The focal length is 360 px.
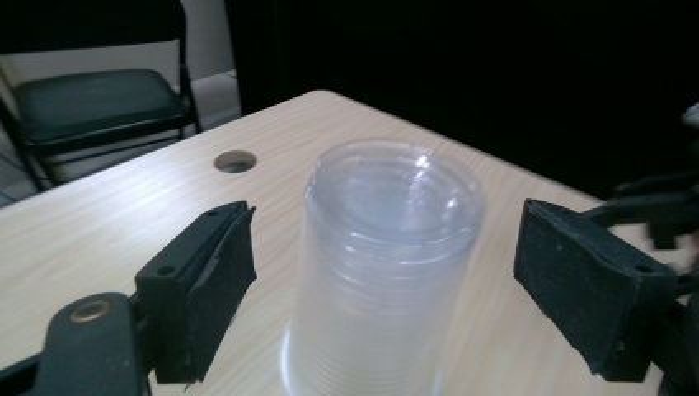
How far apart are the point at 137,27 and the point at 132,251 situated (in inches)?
30.91

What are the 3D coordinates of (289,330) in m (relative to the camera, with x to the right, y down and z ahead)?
(-0.045, 0.099, 0.267)

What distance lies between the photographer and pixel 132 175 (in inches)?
15.38

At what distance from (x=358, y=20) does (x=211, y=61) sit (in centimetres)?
89.2

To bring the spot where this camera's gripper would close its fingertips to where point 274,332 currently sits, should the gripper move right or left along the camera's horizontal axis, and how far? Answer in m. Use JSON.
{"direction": "left", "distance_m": 0.065}

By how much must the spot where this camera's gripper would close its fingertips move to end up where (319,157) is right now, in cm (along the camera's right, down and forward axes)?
(-4.8, -5.9, 33.8)

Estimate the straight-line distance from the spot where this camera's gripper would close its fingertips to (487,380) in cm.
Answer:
20.4

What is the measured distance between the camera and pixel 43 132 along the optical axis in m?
0.85

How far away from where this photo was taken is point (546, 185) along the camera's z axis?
0.46 m

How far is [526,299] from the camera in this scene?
0.31 metres

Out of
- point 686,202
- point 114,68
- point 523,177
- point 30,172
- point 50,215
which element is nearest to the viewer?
point 686,202

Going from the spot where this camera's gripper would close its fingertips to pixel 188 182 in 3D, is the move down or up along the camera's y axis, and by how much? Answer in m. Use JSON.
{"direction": "up", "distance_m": 0.025}

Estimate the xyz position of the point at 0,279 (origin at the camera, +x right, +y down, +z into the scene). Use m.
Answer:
(-0.271, 0.063, 0.276)

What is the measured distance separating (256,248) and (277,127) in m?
0.23

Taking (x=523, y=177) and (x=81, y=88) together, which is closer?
(x=523, y=177)

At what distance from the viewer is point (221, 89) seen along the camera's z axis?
1.76 metres

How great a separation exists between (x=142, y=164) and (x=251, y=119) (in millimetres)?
161

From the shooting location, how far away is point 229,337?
258mm

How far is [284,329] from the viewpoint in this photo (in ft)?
0.88

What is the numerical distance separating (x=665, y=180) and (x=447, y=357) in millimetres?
207

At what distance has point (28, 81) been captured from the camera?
1032mm

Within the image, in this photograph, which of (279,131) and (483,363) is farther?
(279,131)

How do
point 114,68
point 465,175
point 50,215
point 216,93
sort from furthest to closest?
point 216,93 → point 114,68 → point 465,175 → point 50,215

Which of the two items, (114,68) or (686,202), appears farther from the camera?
(114,68)

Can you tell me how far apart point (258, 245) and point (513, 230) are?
26.4 centimetres

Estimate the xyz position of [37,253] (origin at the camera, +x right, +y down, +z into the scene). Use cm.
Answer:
(-26.3, 4.6, 29.9)

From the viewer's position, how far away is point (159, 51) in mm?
1315
